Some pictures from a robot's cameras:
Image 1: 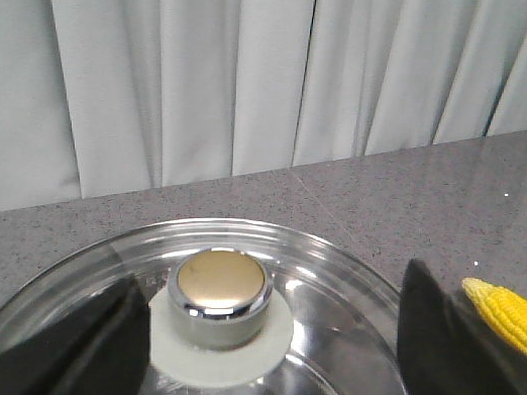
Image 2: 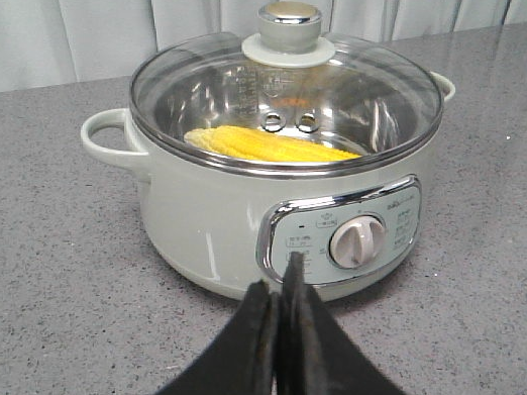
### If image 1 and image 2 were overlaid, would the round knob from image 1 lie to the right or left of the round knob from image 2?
left

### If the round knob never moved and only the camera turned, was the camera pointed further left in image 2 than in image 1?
yes

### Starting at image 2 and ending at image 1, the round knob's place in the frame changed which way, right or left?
left

